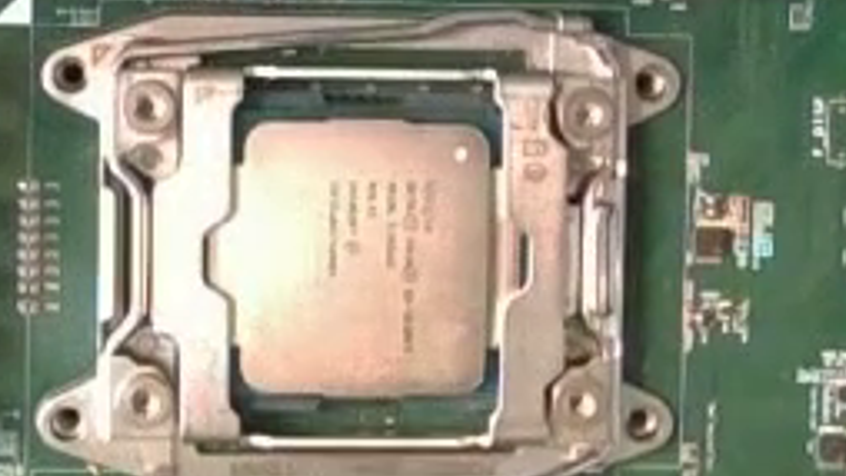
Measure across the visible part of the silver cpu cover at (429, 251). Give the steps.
Physical size ≈ 8.2 cm
Edges: (104, 251), (624, 251)
Size in pixels = 624 - 104 = 520 px
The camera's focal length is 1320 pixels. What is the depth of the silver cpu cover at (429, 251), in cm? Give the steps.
Distance = focal length · physical size / size in pixels = 1320 · 8.2 / 520 = 20.8 cm
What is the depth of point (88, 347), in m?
0.21
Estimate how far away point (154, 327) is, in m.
0.21
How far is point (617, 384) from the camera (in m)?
0.21
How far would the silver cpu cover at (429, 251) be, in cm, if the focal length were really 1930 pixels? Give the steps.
Distance = focal length · physical size / size in pixels = 1930 · 8.2 / 520 = 30.4 cm
